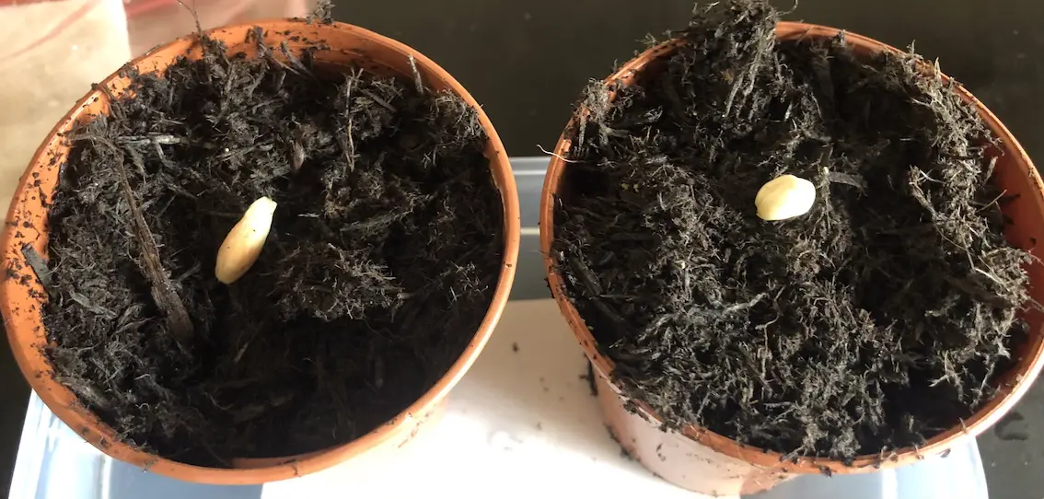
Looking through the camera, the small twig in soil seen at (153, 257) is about 6.1 in away.
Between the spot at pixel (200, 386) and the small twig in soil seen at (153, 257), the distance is 0.9 in.
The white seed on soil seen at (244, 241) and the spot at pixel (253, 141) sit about 0.8 in from each other.
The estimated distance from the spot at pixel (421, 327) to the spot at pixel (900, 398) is 3.2 in.
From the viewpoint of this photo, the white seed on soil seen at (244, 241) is 6.1 in away.
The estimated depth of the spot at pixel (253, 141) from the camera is 6.5 in.
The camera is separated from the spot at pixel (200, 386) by 6.2 in.
